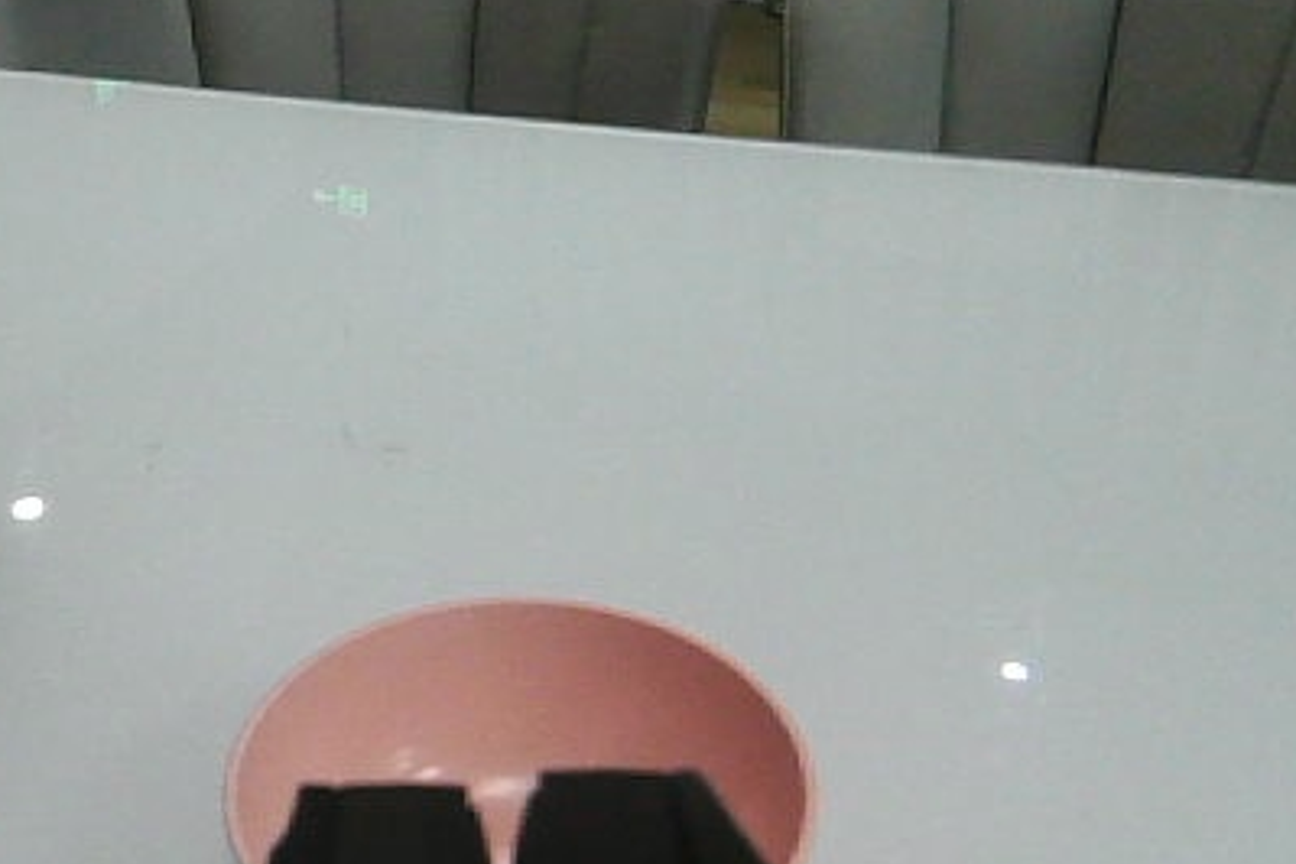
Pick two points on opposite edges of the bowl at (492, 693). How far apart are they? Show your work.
Actual span ≈ 13.1 cm
Edges: (238, 742), (800, 742)
Span in pixels = 800 - 238 = 562 px
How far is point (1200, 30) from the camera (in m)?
1.186
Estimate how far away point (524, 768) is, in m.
0.418
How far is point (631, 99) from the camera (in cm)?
131.9
